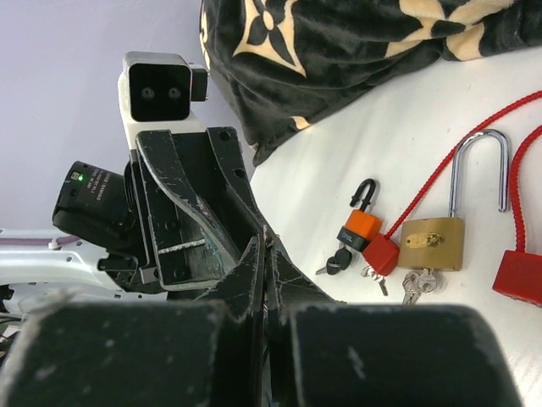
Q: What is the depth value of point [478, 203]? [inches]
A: 10.9
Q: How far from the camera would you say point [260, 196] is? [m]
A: 0.701
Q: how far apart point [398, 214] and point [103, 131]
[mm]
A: 615
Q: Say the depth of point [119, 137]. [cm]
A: 70.4
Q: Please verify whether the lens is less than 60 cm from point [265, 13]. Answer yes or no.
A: Yes
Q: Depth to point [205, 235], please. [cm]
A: 16.8
